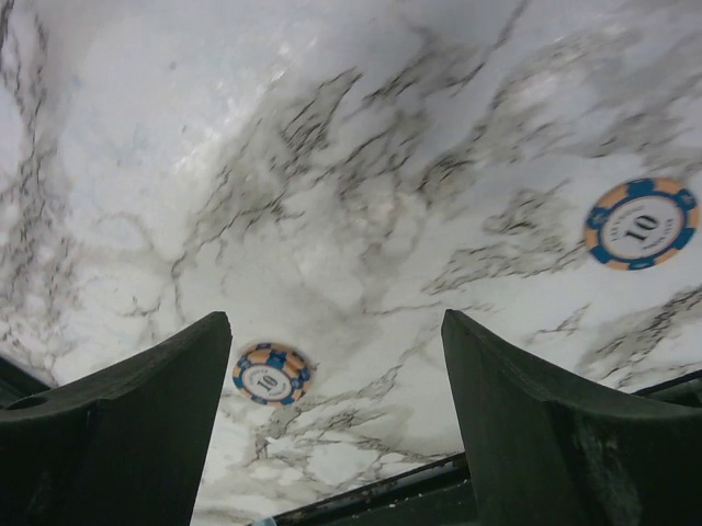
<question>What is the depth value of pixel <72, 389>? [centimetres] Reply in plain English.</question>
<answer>Roughly 8.3 centimeters from the viewpoint.</answer>
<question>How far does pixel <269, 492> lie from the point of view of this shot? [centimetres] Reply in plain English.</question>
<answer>Approximately 32.6 centimeters.</answer>
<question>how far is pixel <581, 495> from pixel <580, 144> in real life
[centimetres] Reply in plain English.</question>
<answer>It's about 13.1 centimeters.</answer>
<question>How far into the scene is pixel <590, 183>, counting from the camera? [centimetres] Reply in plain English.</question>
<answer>That's 16.3 centimeters.</answer>
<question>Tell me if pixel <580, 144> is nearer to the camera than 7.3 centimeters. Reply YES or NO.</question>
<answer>NO.</answer>
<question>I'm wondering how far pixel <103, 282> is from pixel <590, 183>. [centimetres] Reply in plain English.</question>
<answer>About 23.6 centimeters apart.</answer>
